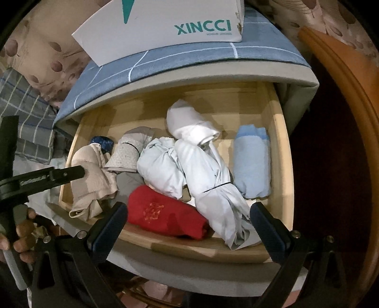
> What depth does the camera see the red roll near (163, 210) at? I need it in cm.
From where the picture was taken, the red roll near (163, 210) is about 20.2 cm away.
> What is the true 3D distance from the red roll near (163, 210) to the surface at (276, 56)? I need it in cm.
From the red roll near (163, 210) to the surface at (276, 56) it is 25.9 cm.
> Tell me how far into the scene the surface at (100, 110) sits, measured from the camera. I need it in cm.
The camera sees the surface at (100, 110) at a depth of 31.7 cm.
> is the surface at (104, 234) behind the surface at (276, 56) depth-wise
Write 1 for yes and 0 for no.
0
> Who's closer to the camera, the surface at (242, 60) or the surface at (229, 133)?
Checking the surface at (242, 60) against the surface at (229, 133), the one with less depth is the surface at (242, 60).
